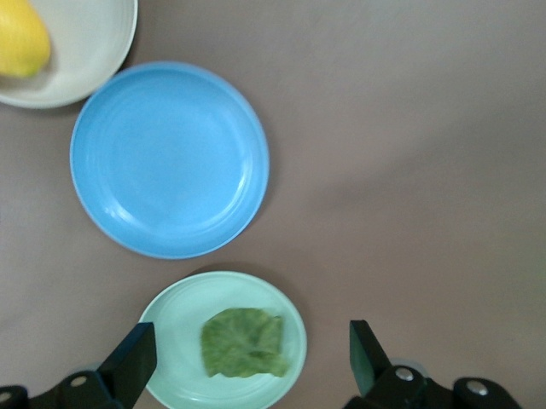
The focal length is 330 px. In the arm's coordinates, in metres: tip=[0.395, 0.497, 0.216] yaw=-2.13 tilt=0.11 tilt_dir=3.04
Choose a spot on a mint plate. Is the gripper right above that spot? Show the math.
Mint plate: pixel (171, 315)
Where the gripper would land: (254, 219)
Error right in the picture: about -0.101 m
Error up in the picture: about -0.114 m
Picture right, in the arm's axes = (cos(yaw), sin(yaw)) = (cos(-2.13), sin(-2.13)) = (-0.531, -0.848)
Picture up, in the arm's axes = (-sin(yaw), cos(yaw)) = (0.848, -0.531)
Move = error right * picture right + error up * picture up = -0.101 * (-0.531, -0.848) + (-0.114) * (0.848, -0.531) = (-0.043, 0.146) m
Goal = tip + move = (0.395, 0.497) + (-0.043, 0.146) = (0.352, 0.643) m
Length of the move = sqrt((-0.043)^2 + 0.146^2) = 0.152 m
Lined up (within 0.02 m)? 0.152 >= 0.02, so no
